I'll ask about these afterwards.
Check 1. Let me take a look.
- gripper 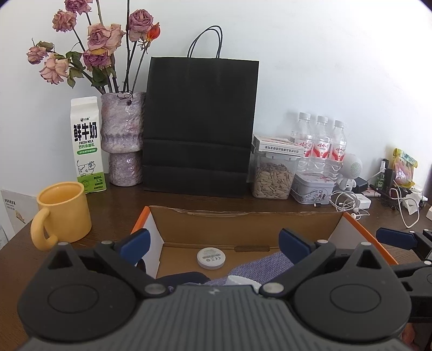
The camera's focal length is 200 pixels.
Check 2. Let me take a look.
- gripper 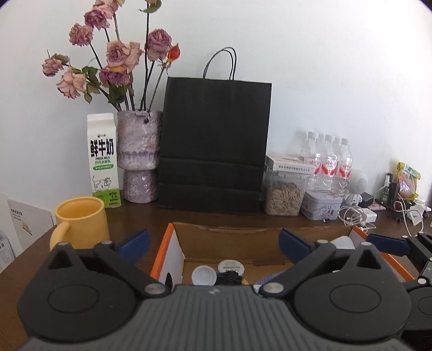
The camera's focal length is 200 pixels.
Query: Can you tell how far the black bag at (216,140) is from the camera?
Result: around 46.6 centimeters
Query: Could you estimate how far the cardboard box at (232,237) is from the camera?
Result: around 29.9 centimeters
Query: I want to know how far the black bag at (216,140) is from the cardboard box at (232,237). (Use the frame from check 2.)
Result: around 24.6 centimeters
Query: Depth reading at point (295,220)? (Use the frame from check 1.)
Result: around 29.6 centimeters
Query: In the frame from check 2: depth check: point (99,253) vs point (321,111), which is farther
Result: point (321,111)
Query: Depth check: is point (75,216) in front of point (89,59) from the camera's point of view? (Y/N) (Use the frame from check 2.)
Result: Y
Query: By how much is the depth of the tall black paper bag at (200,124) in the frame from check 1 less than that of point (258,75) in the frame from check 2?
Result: 7.5 centimeters
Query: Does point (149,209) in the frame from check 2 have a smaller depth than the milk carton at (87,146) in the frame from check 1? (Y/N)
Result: N
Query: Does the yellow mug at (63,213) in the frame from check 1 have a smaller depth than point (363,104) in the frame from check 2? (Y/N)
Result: Y
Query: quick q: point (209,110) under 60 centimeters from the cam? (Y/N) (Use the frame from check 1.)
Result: Y
